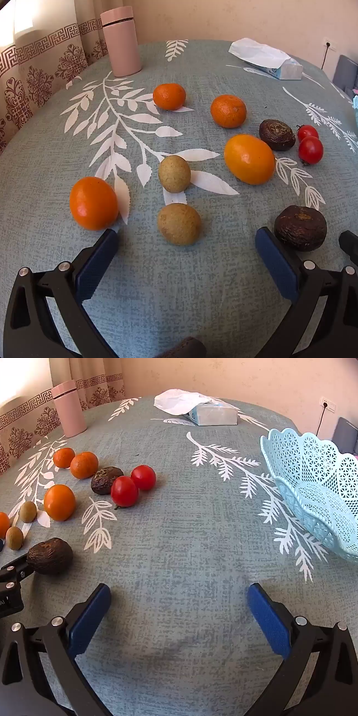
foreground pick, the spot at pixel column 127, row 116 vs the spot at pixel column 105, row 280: spot at pixel column 105, row 280
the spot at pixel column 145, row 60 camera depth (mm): 348
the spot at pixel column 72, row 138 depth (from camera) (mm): 185
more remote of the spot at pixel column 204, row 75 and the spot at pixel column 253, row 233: spot at pixel column 204, row 75
